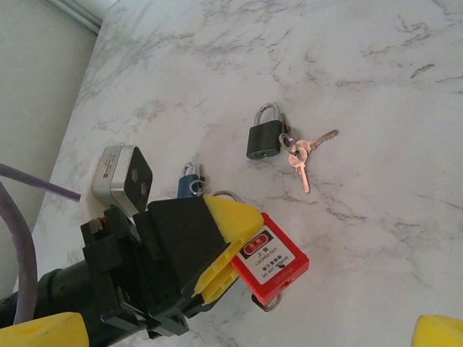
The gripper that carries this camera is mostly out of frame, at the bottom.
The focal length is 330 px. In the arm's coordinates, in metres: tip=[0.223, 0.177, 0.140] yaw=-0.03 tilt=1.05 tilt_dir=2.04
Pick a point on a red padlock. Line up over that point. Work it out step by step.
Red padlock: at (268, 256)
Where the gripper would land: (397, 343)
Gap right in the picture ≈ -0.056 m
Gap up in the picture ≈ 0.050 m
Picture right, in the arm's axes = (cos(yaw), sin(yaw)) = (cos(-0.03), sin(-0.03)) = (1.000, -0.030)
Picture up, in the arm's axes = (-sin(yaw), cos(yaw)) = (0.030, 1.000)
Move = gap right × picture right + gap up × picture up = -0.056 × (1.000, -0.030) + 0.050 × (0.030, 1.000) = (-0.054, 0.052) m
Goal = tip + move = (0.223, 0.177) + (-0.054, 0.052) = (0.169, 0.229) m
Distance to move = √((-0.054)² + 0.052²) = 0.075 m
Lined up to begin with (within 0.02 m)? 0.075 ≥ 0.02, so no
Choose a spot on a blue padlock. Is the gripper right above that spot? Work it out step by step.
Blue padlock: at (189, 180)
Where the gripper would land: (397, 343)
Gap right in the picture ≈ -0.172 m
Gap up in the picture ≈ 0.155 m
Picture right, in the arm's axes = (cos(yaw), sin(yaw)) = (cos(-0.03), sin(-0.03)) = (1.000, -0.030)
Picture up, in the arm's axes = (-sin(yaw), cos(yaw)) = (0.030, 1.000)
Move = gap right × picture right + gap up × picture up = -0.172 × (1.000, -0.030) + 0.155 × (0.030, 1.000) = (-0.167, 0.160) m
Goal = tip + move = (0.223, 0.177) + (-0.167, 0.160) = (0.056, 0.337) m
Distance to move = √((-0.167)² + 0.160²) = 0.231 m
Lined up (within 0.02 m)? 0.231 ≥ 0.02, so no
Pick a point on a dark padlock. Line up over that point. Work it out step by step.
Dark padlock: at (264, 138)
Where the gripper would land: (397, 343)
Gap right in the picture ≈ -0.074 m
Gap up in the picture ≈ 0.160 m
Picture right, in the arm's axes = (cos(yaw), sin(yaw)) = (cos(-0.03), sin(-0.03)) = (1.000, -0.030)
Picture up, in the arm's axes = (-sin(yaw), cos(yaw)) = (0.030, 1.000)
Move = gap right × picture right + gap up × picture up = -0.074 × (1.000, -0.030) + 0.160 × (0.030, 1.000) = (-0.069, 0.162) m
Goal = tip + move = (0.223, 0.177) + (-0.069, 0.162) = (0.154, 0.339) m
Distance to move = √((-0.069)² + 0.162²) = 0.176 m
Lined up to begin with (within 0.02 m)? 0.176 ≥ 0.02, so no
